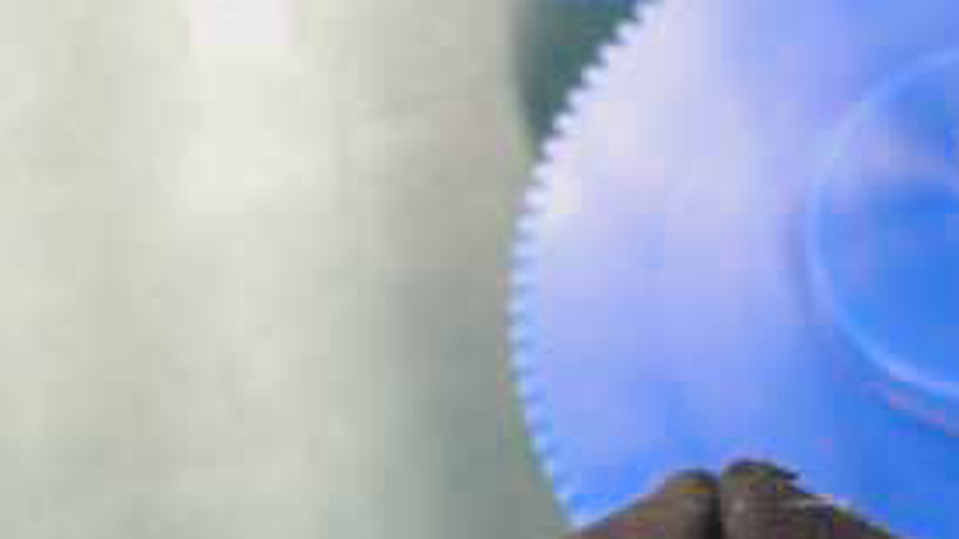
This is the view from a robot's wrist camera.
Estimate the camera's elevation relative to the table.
around 32.6 cm
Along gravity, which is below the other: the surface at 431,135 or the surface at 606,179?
the surface at 431,135
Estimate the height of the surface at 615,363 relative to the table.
around 5.2 cm
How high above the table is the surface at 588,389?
around 5.2 cm
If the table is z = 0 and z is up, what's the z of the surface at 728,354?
around 5.2 cm
